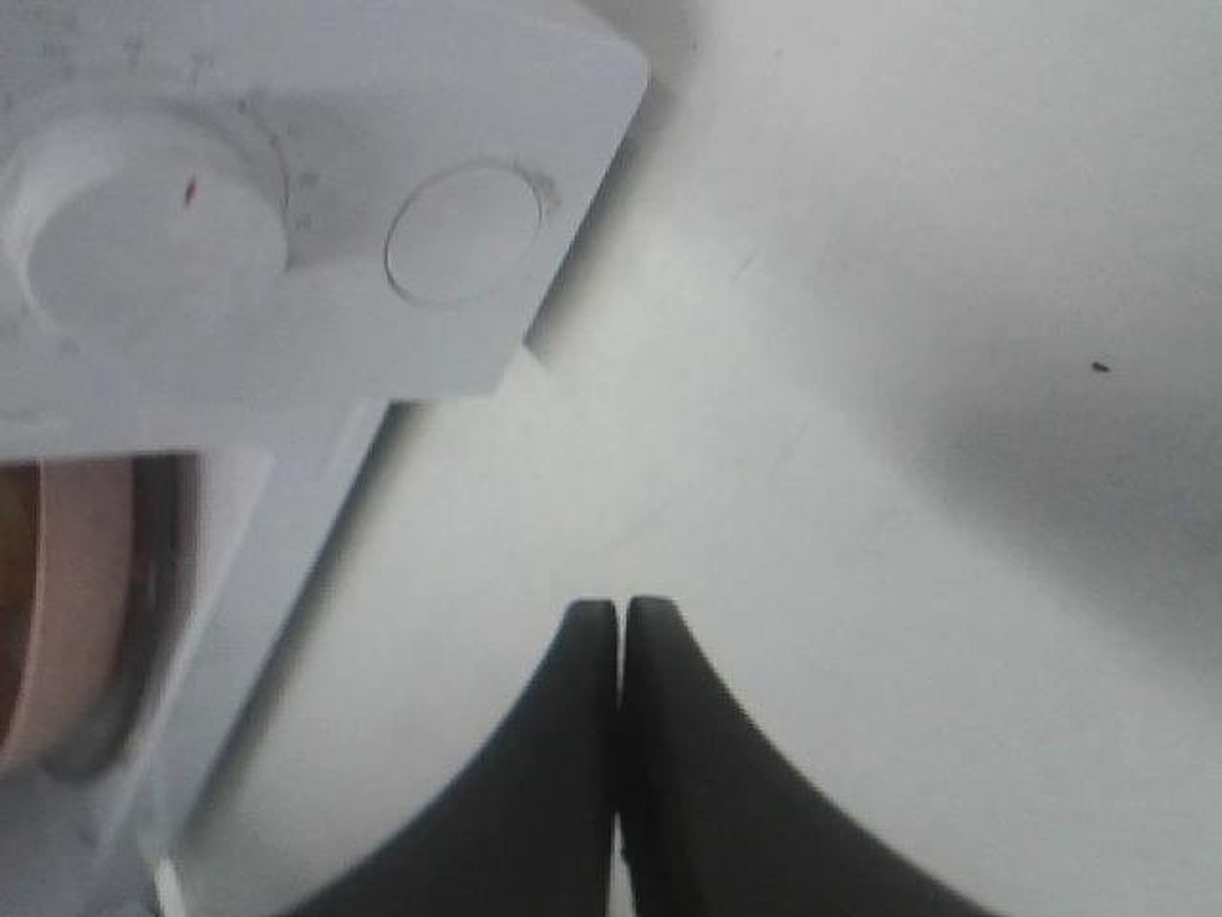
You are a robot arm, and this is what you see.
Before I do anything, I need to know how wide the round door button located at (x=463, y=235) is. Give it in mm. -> Looks like 34 millimeters.
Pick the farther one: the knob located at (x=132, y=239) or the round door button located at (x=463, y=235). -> the round door button
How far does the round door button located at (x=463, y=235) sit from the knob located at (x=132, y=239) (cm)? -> Somewhere around 6.9 centimeters.
